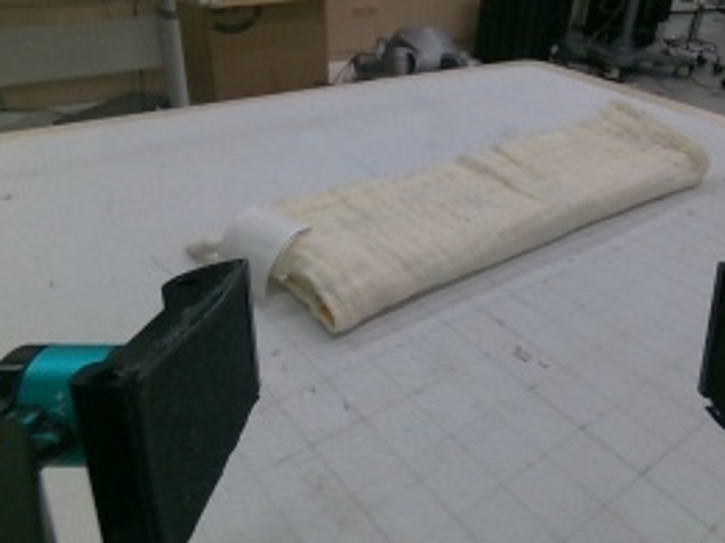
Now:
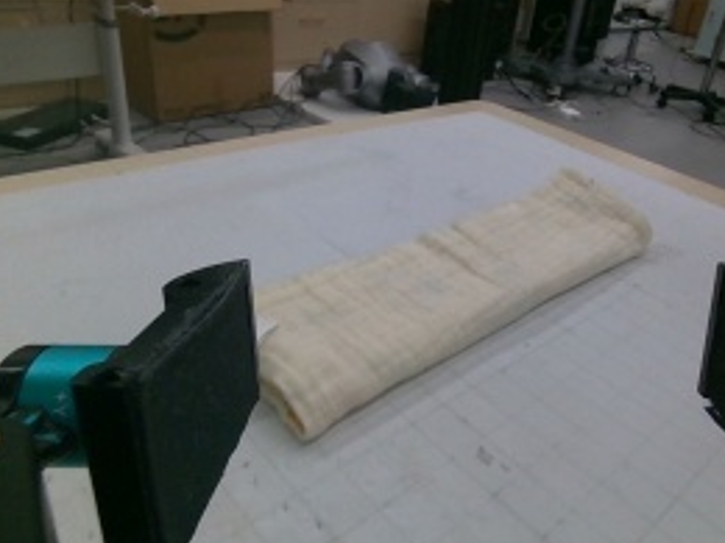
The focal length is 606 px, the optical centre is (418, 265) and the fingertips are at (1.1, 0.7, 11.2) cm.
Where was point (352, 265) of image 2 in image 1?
[390, 181]
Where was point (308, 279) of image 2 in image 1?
[344, 192]
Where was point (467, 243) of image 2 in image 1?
[509, 164]
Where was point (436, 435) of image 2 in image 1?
[472, 335]
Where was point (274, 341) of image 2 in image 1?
[307, 240]
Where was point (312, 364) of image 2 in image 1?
[345, 261]
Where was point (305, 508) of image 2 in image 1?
[333, 391]
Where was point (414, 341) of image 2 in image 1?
[450, 245]
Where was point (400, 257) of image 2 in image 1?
[439, 175]
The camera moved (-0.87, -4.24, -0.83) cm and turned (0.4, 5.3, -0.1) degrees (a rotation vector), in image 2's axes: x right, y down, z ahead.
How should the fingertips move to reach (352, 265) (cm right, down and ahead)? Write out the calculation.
Match in image 1: (390, 181)
Lens distortion: small
With the camera's turn undone = (390, 181) rotated by (-0.4, -5.3, 0.1) degrees = (334, 185)
Disparity in y = 185 - 265 = -80 px
Pixels from centre = 185 - 265 = -80 px
Depth = (focal length × move down - pixels from centre × move ahead) / disparity = (606 × (-4.24) - (-80) × (-0.83)) / (-80) = (-2569.44 - 66.4) / (-80) = -2635.84 / (-80) = 32.9 cm
Right of the camera = (x - centre x) × depth / focal length = (352 - 418) × 32.9 / 606 = -3.6 cm
Down from the camera = (y - centre y) × depth / focal length = (265 - 265) × 32.9 / 606 = 0.0 cm
From the fingertips = (right, down, depth) - fingertips = (-3.6, 0.0, 32.9) - (1.1, 0.7, 11.2) = (-4.7, -0.7, 21.7) cm
Is that point where the fingertips would close? no
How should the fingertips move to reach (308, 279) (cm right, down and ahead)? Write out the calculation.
Match in image 1: (344, 192)
Lens distortion: small
With the camera's turn undone = (344, 192) rotated by (-0.4, -5.3, 0.1) degrees = (287, 195)
Disparity in y = 195 - 279 = -84 px
Pixels from centre = 195 - 265 = -70 px
Depth = (focal length × move down - pixels from centre × move ahead) / disparity = (606 × (-4.24) - (-70) × (-0.83)) / (-84) = (-2569.44 - 58.1) / (-84) = -2627.54 / (-84) = 31.3 cm
Right of the camera = (x - centre x) × depth / focal length = (308 - 418) × 31.3 / 606 = -5.7 cm
Down from the camera = (y - centre y) × depth / focal length = (279 - 265) × 31.3 / 606 = 0.7 cm
From the fingertips = (right, down, depth) - fingertips = (-5.7, 0.7, 31.3) - (1.1, 0.7, 11.2) = (-6.8, 0.0, 20.1) cm
Is that point where the fingertips would close? no
